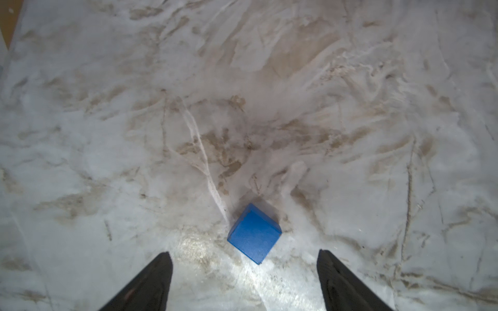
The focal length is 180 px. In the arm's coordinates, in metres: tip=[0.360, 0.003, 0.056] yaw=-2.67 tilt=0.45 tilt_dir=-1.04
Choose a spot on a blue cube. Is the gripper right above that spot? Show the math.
Blue cube: pixel (254, 233)
Going straight down, the gripper lands at: (246, 236)
Gap right in the image ~ 0.006 m
Gap up in the image ~ 0.003 m
Image right, in the arm's axes = (cos(yaw), sin(yaw)) = (cos(-2.67), sin(-2.67)) = (-0.891, -0.454)
Image up, in the arm's axes = (-sin(yaw), cos(yaw)) = (0.454, -0.891)
Move = gap right * image right + gap up * image up = 0.006 * (-0.891, -0.454) + 0.003 * (0.454, -0.891) = (-0.004, -0.005) m
New position = tip + move = (0.360, 0.003) + (-0.004, -0.005) = (0.356, -0.002) m
Distance to move = sqrt((-0.004)**2 + (-0.005)**2) = 0.006 m
Lined up (within 0.02 m)? 0.006 < 0.02, so yes
